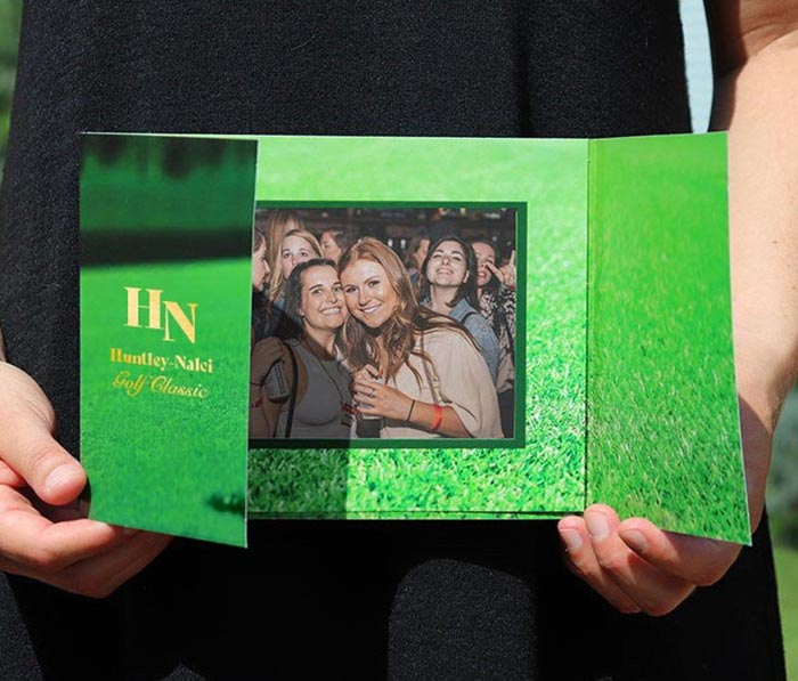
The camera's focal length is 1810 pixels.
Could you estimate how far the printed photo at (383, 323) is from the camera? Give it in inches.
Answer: Around 30.8 inches
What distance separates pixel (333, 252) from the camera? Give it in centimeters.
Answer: Around 77.9 centimeters
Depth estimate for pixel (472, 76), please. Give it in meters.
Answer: Around 0.818 meters
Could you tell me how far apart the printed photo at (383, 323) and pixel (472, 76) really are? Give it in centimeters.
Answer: Around 12.4 centimeters
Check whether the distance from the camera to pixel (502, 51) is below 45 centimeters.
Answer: No
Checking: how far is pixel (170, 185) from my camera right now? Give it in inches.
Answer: Around 28.8 inches
